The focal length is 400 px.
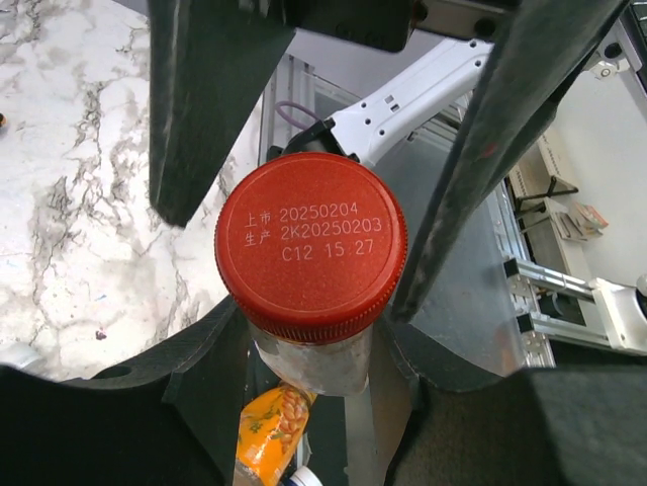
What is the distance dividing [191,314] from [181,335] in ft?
1.10

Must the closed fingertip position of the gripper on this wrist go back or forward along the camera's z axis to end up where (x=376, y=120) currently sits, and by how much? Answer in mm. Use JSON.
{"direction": "forward", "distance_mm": 254}

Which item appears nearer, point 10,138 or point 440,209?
point 440,209

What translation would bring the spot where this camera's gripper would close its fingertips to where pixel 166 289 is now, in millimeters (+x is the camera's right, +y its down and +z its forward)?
(-161, 24, 262)

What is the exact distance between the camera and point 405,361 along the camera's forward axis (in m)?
0.08

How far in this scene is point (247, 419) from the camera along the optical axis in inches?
14.42

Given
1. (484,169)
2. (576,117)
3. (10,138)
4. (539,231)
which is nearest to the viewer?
(484,169)

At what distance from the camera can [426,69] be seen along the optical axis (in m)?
0.39

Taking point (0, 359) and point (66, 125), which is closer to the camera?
point (0, 359)

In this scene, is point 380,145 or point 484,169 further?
point 380,145

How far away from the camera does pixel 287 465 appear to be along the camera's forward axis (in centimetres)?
38.3

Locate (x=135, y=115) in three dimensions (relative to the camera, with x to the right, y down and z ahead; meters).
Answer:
(-0.232, -0.160, 0.478)

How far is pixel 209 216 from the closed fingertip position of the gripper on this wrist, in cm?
35.6

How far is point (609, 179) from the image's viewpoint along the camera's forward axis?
6.819 ft

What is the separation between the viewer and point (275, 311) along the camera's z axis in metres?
0.07

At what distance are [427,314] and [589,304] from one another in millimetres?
425

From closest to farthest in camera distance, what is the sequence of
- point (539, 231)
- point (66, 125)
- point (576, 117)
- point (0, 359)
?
point (0, 359)
point (66, 125)
point (539, 231)
point (576, 117)

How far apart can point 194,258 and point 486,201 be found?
2.105 feet

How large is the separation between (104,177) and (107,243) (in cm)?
7.9

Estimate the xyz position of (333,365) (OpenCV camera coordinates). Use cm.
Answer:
(0.2, 3.3, 11.1)

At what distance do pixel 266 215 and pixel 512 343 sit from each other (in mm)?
714

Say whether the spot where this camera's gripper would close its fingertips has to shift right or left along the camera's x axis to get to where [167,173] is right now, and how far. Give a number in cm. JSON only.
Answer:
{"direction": "left", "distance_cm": 3.0}

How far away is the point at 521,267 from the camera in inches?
29.92

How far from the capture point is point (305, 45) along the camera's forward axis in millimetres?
665

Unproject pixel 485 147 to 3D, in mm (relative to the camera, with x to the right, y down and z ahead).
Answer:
(28, -18, 71)

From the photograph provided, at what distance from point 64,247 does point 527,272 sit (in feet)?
2.45

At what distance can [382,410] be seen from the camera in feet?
0.34
